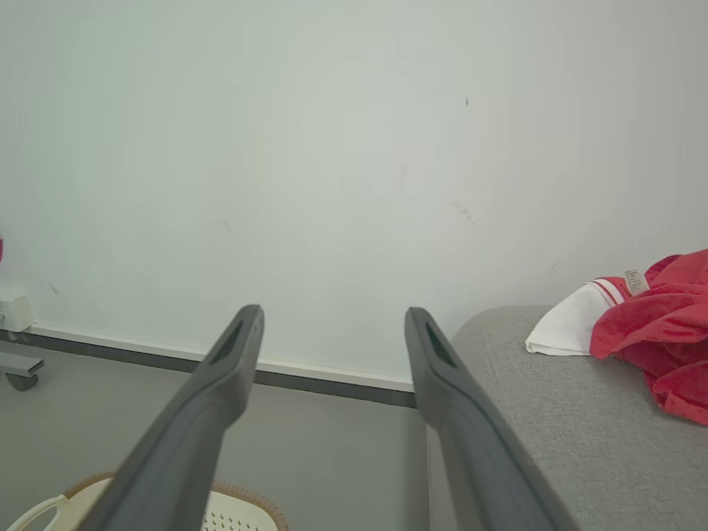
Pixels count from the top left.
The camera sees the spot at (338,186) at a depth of 633 millimeters.
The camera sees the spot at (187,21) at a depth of 577 millimeters.
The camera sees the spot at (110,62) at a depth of 617 millimeters.
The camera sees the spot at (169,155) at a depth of 660 millimeters.
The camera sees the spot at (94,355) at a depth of 870 millimeters.
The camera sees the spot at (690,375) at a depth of 283 millimeters.
